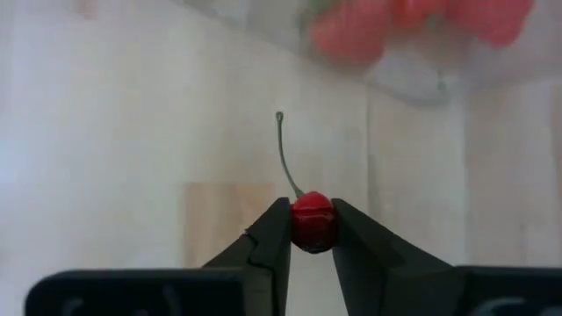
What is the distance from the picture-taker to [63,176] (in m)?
0.132

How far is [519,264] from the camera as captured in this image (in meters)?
0.133

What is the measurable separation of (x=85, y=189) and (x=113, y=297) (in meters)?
0.120

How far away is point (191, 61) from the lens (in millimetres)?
135

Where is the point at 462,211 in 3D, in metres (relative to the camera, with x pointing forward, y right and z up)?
(0.134, 0.085, -0.024)

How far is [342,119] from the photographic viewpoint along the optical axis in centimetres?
13.5

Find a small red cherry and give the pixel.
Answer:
(313, 219)

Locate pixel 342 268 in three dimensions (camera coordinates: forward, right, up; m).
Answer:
(0.082, 0.017, -0.031)

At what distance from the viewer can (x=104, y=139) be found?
133 millimetres

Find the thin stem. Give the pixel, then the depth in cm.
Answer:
(282, 154), 13.4 cm

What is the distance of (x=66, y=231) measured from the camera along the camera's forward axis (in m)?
0.131

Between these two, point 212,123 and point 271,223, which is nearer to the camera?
point 271,223

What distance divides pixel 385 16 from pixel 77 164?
0.161m

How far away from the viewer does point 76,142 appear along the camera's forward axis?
0.132 metres

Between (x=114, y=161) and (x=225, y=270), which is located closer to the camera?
(x=225, y=270)

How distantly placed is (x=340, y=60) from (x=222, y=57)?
5.6cm

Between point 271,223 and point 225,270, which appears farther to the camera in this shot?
point 271,223

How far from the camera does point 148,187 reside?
132 mm

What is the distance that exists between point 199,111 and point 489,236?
15.0 cm
